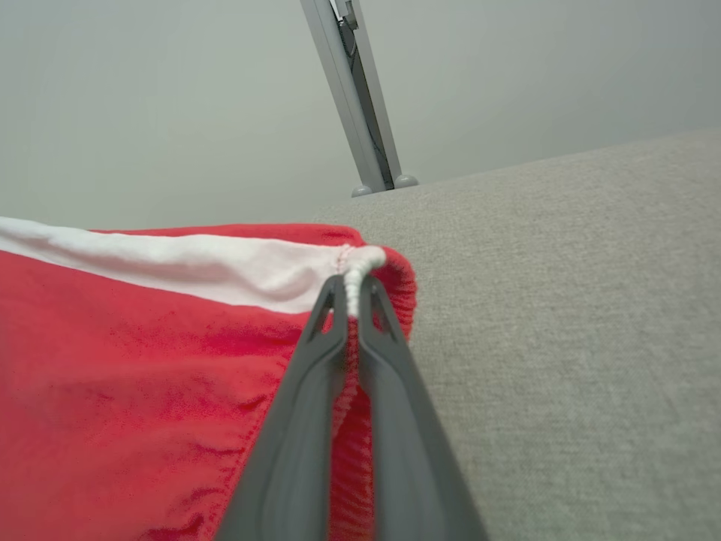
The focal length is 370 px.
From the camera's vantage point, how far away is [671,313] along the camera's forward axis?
0.143m

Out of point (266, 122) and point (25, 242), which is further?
point (266, 122)

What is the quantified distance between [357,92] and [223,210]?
0.332 m

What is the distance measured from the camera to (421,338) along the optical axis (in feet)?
0.558

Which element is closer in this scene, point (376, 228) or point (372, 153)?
point (376, 228)

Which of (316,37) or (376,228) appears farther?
(316,37)

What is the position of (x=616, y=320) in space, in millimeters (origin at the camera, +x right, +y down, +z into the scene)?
(104, 20, 148)

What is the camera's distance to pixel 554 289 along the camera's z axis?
0.170 metres

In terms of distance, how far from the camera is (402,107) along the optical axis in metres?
0.548

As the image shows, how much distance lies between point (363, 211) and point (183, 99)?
1.503ft

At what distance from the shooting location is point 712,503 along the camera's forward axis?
3.77 inches

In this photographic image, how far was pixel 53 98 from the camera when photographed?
23.75 inches

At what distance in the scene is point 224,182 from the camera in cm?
65.8

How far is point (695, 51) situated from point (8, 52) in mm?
1017

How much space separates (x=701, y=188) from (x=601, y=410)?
6.39 inches

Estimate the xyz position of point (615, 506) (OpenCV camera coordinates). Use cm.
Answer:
(7.3, 6.8, 10.2)

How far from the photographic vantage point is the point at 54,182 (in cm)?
70.6
